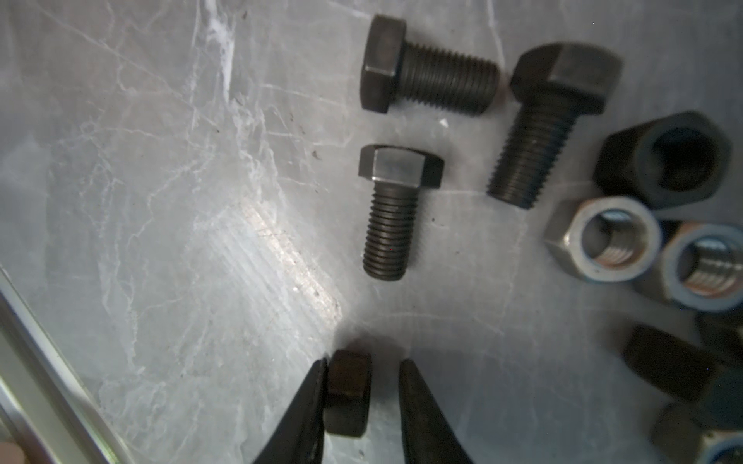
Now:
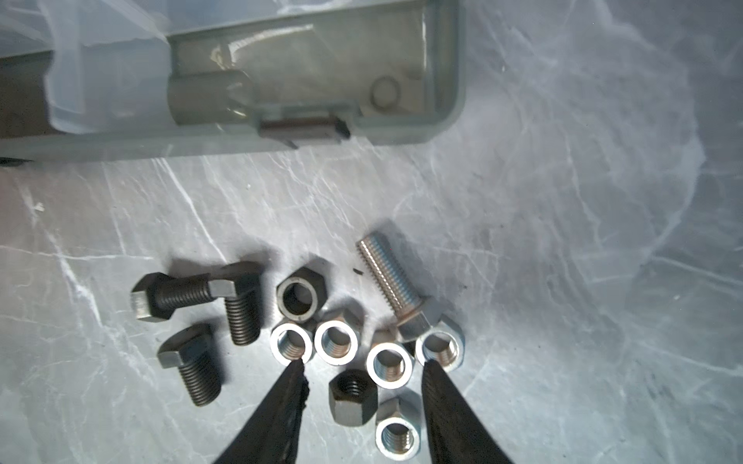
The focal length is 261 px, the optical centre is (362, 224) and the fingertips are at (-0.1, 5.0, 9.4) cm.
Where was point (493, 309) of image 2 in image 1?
out of view
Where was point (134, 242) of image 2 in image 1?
out of view
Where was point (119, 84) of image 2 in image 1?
out of view
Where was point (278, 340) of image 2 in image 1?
[587, 224]
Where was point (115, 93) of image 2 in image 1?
out of view
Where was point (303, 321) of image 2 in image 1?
[664, 206]
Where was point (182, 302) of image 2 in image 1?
[435, 92]
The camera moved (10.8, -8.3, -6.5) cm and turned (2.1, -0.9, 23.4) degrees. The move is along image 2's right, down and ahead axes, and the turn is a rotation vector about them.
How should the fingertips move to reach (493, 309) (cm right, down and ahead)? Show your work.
Match in image 1: out of view, so can't triangulate
Estimated depth ≈ 13.4 cm
Right of the camera ≈ 6.7 cm
Down from the camera ≈ 4.1 cm
From the fingertips = (right, down, depth) - fingertips = (6.7, 4.1, 13.4) - (-0.1, 5.0, 9.4) = (6.8, -0.9, 4.0) cm
If I closed now, would that point be between the fingertips? no
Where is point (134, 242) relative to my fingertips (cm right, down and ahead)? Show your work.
Match in image 1: out of view, so can't triangulate
Estimated depth ≈ 16.5 cm
Right of the camera = (x - centre x) × depth / focal length = (134 - 362) × 16.5 / 261 = -14.4 cm
Down from the camera = (y - centre y) × depth / focal length = (242 - 224) × 16.5 / 261 = 1.1 cm
From the fingertips = (right, down, depth) - fingertips = (-14.4, 1.1, 16.5) - (-0.1, 5.0, 9.4) = (-14.3, -3.9, 7.1) cm
If I closed now, would that point be between the fingertips? no
